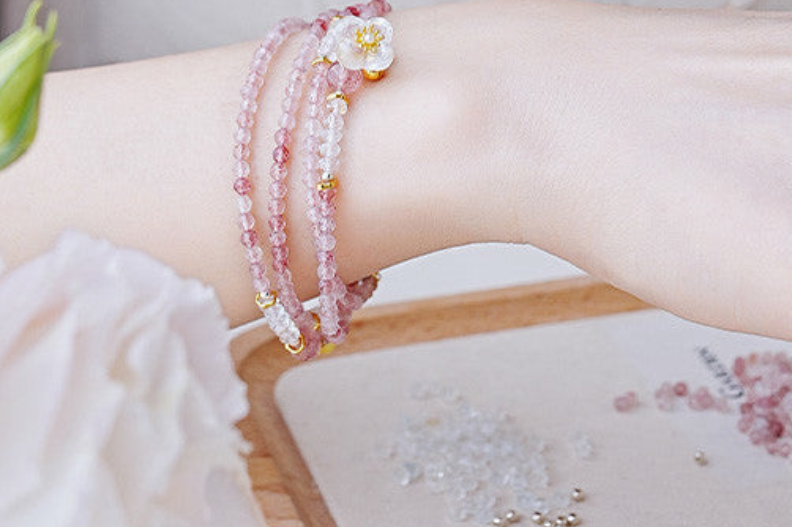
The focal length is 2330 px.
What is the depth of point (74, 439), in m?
0.279
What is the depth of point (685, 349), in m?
0.586
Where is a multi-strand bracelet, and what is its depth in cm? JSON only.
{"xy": [325, 117], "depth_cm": 51.0}
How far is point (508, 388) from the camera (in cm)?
57.1
